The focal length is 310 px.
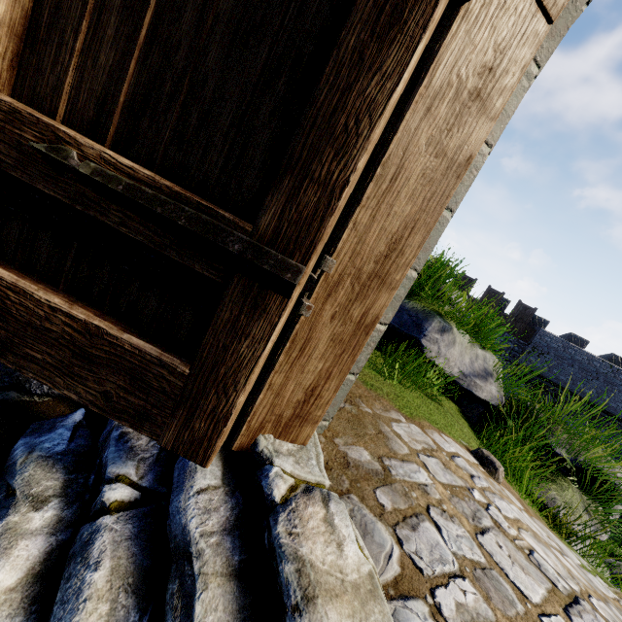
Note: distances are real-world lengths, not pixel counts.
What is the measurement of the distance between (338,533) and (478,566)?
0.82 meters

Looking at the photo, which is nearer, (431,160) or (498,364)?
(431,160)

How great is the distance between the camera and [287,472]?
4.82 feet

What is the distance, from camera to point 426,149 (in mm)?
1241

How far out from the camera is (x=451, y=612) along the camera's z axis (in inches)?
49.4

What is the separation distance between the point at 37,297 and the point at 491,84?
1919mm

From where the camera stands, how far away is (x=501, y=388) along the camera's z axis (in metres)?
5.06

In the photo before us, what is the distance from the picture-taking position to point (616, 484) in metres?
4.25

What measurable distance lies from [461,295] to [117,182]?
16.7 ft

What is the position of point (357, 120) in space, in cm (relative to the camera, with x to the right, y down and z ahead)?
(14, -57, 93)

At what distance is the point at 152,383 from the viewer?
1.17 m

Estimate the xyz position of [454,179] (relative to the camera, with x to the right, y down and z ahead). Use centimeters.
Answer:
(62, -57, 135)

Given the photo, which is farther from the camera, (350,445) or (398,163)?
(350,445)

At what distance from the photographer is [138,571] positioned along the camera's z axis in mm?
1121

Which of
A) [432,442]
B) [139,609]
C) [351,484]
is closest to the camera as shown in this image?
[139,609]

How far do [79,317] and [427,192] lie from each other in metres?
1.46

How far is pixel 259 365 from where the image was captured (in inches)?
44.3

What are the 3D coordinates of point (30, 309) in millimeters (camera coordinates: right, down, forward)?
(-1038, -5, 1151)

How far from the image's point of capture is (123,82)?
3.41ft

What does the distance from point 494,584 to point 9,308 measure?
7.92 feet

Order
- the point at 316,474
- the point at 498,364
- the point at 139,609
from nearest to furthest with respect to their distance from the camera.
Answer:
the point at 139,609, the point at 316,474, the point at 498,364

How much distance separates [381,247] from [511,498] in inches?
119

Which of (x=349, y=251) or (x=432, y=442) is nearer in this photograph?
(x=349, y=251)
